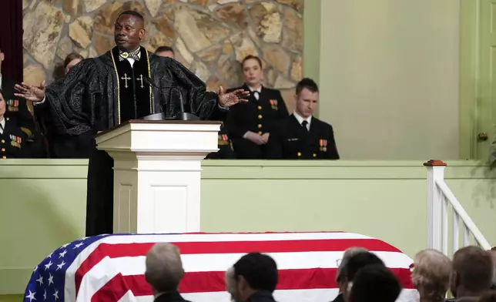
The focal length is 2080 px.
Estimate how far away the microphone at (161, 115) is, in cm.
1160.2
